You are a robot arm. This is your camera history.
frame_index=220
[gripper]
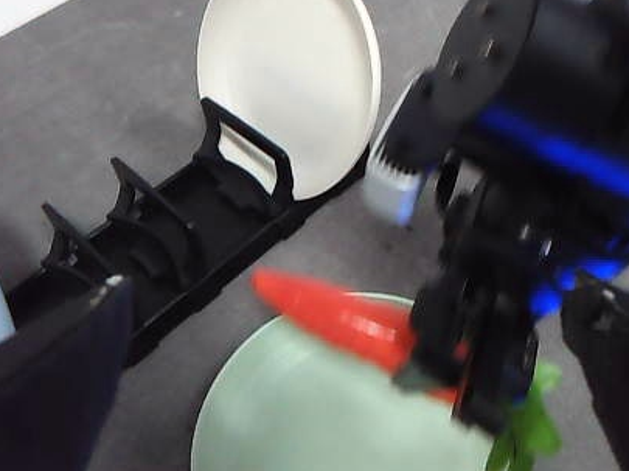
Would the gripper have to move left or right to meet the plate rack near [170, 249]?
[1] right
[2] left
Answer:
[2]
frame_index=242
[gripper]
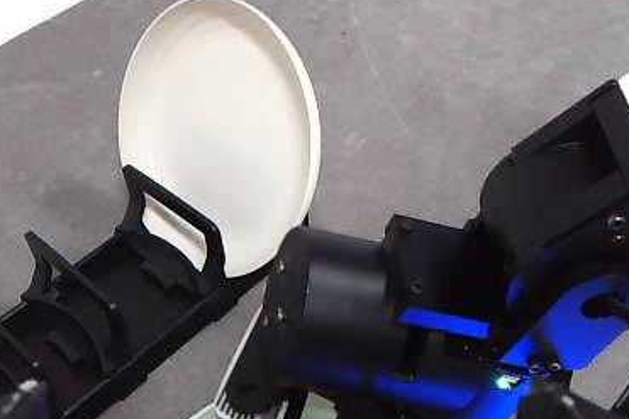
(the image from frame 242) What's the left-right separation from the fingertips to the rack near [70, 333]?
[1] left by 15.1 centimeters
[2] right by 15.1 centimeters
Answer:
[1]
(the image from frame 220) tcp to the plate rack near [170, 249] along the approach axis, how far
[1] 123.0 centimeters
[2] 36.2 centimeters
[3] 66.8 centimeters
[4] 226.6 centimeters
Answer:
[2]
